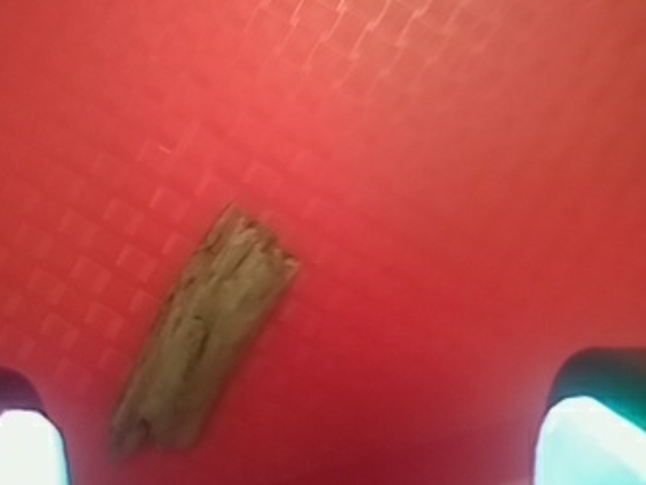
**Question:** Determine the distance from the surface at (486, 184) to the surface at (120, 339).
Options: 2.3cm | 10.3cm | 3.8cm | 6.3cm
**Answer:** 10.3cm

**Question:** What is the direct line distance between the surface at (517, 66) and the surface at (467, 99)? In cm, please.
**Answer:** 1.6cm

**Question:** How far is the surface at (467, 259) from the surface at (279, 182)?
Options: 5.3cm | 8.9cm
**Answer:** 5.3cm

**Question:** camera to the surface at (279, 182) distance pls
Options: 35.8cm | 16.4cm
**Answer:** 16.4cm

**Question:** From the viewpoint of this shot, is the surface at (467, 99) under 40cm away?
Options: Yes | No
**Answer:** Yes

**Question:** I want to know how far the surface at (467, 259) is from the camera.
Options: 16.9cm | 7.8cm | 3.6cm
**Answer:** 16.9cm

**Question:** How far does the surface at (331, 97) lie from the point of view of this shot?
Options: 16.3cm | 2.2cm | 4.2cm | 8.3cm
**Answer:** 16.3cm

**Question:** At what distance from the camera does the surface at (517, 66) appear?
Options: 7.6cm | 16.4cm
**Answer:** 16.4cm

